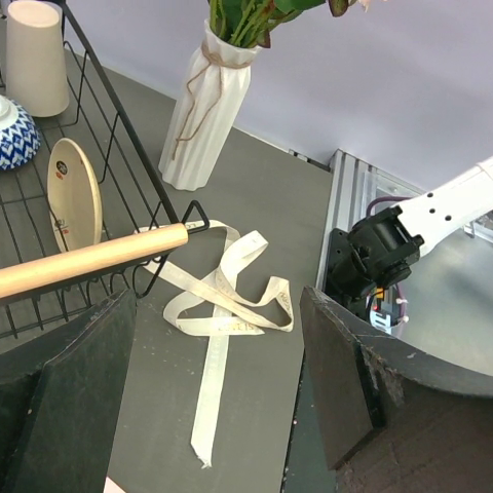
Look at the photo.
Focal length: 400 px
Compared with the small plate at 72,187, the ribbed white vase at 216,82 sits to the right in the photo.
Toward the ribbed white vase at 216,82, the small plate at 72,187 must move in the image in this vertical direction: up.
